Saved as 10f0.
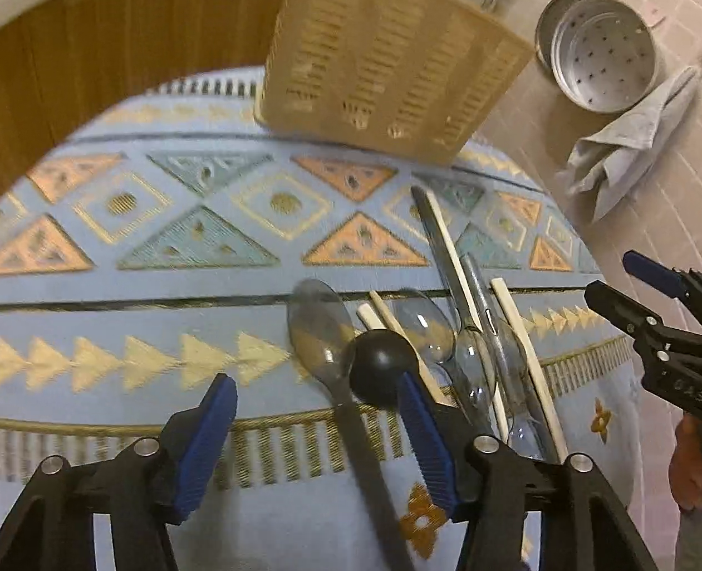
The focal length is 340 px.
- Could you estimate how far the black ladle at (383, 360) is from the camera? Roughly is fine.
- Roughly 16cm.
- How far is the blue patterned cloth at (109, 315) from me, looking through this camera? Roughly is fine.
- Estimated at 14cm.
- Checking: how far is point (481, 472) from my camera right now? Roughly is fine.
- Close to 7cm.
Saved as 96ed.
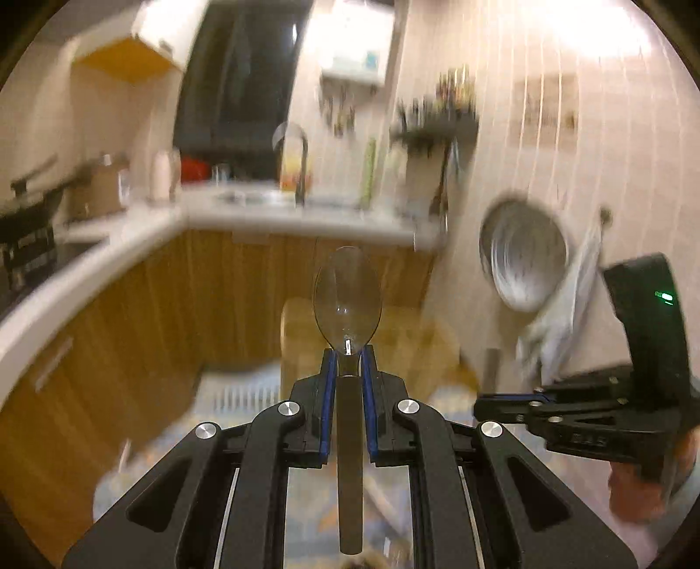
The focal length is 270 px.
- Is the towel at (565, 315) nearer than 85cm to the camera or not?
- Yes.
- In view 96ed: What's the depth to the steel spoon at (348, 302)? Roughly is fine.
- About 13cm.
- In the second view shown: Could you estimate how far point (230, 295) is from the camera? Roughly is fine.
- About 103cm.
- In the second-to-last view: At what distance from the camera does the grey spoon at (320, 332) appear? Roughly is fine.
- That's 17cm.
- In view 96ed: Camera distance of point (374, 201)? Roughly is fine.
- 144cm or so.
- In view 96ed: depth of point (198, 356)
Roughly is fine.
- 112cm from the camera.
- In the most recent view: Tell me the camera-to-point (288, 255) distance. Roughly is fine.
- Close to 100cm.
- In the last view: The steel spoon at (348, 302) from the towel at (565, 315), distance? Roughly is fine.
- Best guess: 52cm.
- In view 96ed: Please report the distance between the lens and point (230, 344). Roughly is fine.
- Approximately 114cm.
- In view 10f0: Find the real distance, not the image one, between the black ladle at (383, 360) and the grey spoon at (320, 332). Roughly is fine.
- I'd say 3cm.
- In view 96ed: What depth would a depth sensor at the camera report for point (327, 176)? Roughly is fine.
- Somewhere near 141cm.
